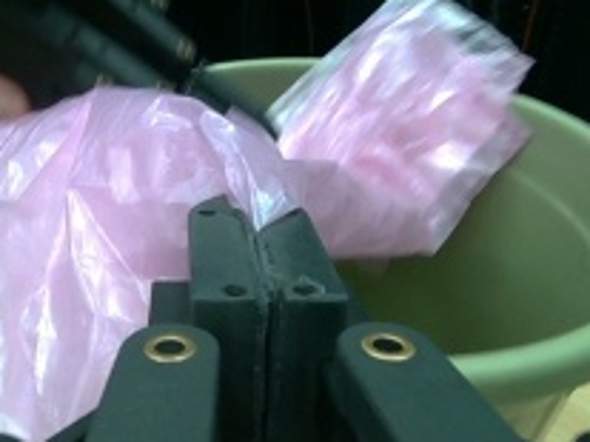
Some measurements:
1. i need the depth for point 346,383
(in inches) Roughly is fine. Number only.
3
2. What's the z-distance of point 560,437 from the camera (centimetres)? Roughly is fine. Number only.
39
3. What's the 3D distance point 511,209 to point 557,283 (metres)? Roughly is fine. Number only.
0.04
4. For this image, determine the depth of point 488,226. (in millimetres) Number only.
300
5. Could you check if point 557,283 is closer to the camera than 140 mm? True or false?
false
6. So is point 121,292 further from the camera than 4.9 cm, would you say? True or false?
true
